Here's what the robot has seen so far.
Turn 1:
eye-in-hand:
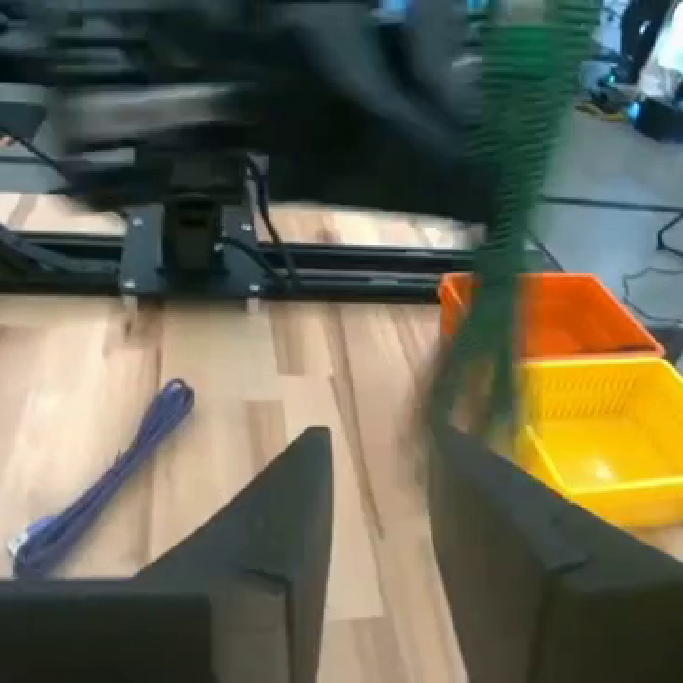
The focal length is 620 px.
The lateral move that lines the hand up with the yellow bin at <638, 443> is 23.5 cm right.
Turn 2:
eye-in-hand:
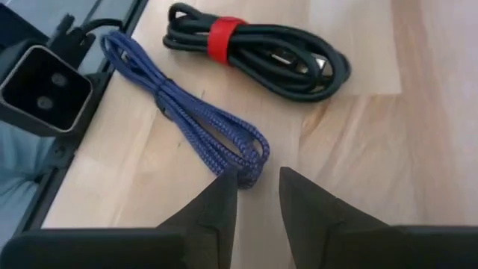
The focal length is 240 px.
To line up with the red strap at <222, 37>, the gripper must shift left.
